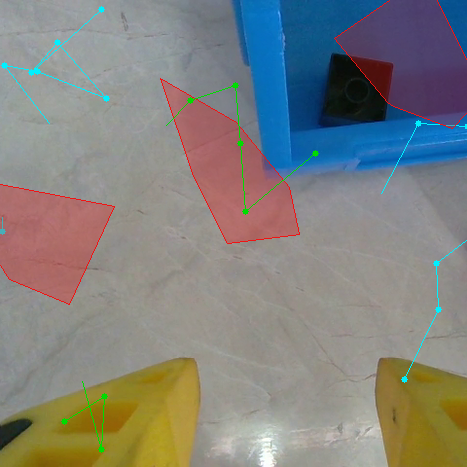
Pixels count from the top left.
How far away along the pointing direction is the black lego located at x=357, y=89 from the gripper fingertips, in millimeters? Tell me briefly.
Looks like 137 mm.
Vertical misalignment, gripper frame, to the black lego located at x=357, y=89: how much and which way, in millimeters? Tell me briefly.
Target offset 54 mm up.
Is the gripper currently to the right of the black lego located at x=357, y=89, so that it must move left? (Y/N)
N
